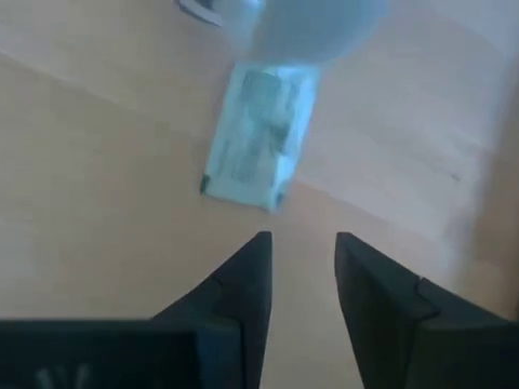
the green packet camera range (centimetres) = 13
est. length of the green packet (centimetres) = 5
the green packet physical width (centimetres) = 3
